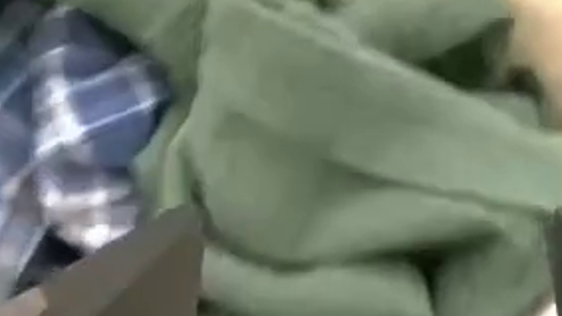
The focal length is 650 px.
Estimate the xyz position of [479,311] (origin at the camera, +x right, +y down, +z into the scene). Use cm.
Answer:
(6.8, 5.2, 21.7)

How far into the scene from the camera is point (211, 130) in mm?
201

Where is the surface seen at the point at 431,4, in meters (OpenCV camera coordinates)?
(0.055, -0.056, 0.229)

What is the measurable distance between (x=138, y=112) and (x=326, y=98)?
0.216 feet

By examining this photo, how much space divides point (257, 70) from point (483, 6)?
0.103 metres

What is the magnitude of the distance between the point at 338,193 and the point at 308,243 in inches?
0.73

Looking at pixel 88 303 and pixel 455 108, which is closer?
pixel 88 303

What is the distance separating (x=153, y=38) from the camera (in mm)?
214

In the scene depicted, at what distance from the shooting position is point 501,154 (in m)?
0.214

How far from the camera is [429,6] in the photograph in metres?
0.229

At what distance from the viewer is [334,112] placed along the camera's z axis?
0.653 feet

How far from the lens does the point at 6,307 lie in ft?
0.236

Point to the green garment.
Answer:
(358, 102)

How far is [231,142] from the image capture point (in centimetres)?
20.1

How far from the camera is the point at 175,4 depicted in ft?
0.685

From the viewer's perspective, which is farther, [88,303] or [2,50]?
[2,50]

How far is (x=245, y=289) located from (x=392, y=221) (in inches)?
1.99
